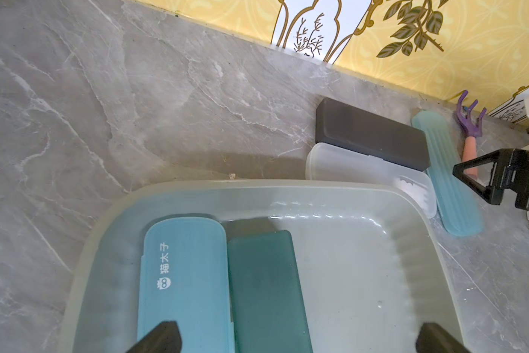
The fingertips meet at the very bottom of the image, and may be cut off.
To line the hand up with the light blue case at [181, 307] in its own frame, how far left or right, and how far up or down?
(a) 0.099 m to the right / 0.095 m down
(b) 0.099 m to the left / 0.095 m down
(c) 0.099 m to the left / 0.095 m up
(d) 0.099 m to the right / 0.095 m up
b

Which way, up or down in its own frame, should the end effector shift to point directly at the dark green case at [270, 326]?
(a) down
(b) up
a

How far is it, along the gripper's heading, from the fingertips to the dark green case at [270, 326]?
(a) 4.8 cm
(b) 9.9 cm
b

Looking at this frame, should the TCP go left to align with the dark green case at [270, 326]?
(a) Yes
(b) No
a

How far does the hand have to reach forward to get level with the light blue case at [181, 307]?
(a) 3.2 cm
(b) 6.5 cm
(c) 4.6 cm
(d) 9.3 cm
d

